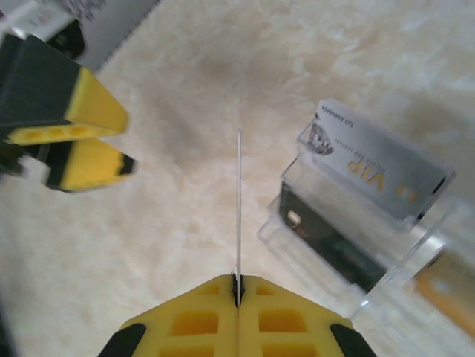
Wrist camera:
**If objects in the photo were listed from top to bottom, which of the silver VIP card at (372, 159) or the black VIP credit card at (357, 267) would come earlier?**
the silver VIP card

**Would the test x < width / 2 evaluate to true for the black VIP credit card at (357, 267)?**
no

